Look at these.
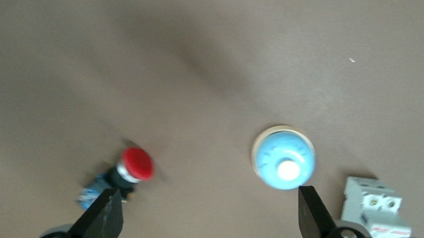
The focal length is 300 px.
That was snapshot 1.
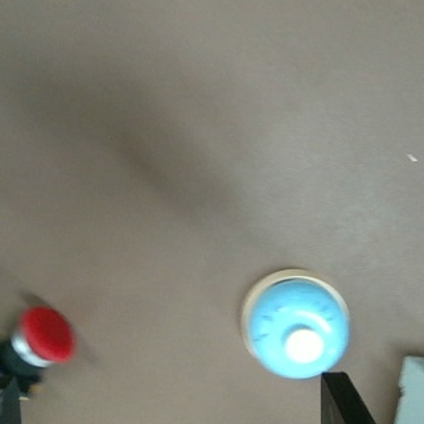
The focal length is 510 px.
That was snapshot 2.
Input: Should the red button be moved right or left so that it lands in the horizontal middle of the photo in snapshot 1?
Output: right
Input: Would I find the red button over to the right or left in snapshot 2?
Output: left
